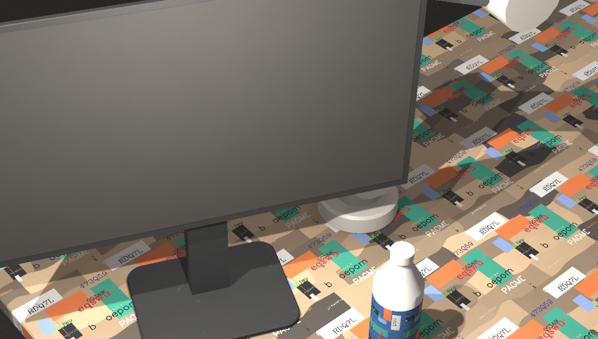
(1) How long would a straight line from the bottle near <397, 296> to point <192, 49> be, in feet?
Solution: 1.3 ft
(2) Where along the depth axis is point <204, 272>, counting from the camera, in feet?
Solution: 4.8 ft
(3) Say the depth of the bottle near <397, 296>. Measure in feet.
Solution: 4.3 ft
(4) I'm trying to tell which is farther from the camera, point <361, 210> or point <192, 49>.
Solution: point <361, 210>
